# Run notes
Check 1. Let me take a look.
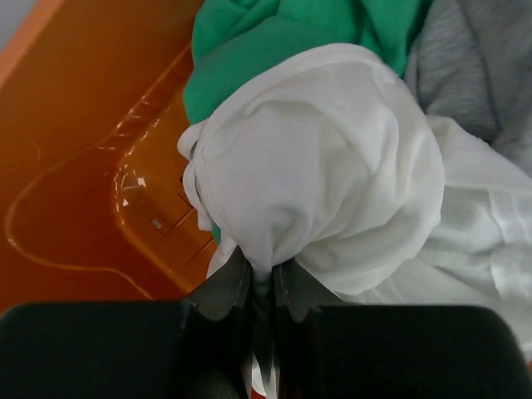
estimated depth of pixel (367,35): 6 inches
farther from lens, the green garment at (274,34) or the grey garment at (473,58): The green garment
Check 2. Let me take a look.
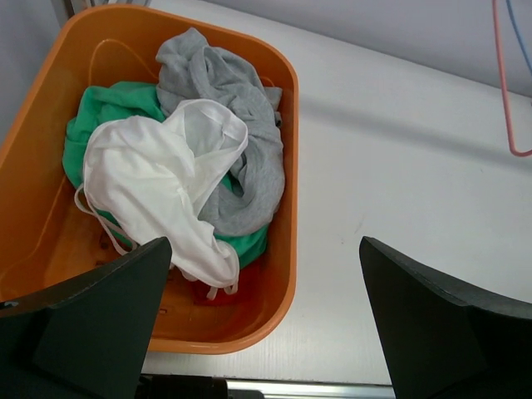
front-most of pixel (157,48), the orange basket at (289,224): The orange basket at (289,224)
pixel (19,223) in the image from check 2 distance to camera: 12 inches
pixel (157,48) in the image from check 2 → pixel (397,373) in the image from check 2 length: 18 inches
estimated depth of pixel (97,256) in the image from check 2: 16 inches
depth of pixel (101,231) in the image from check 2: 17 inches
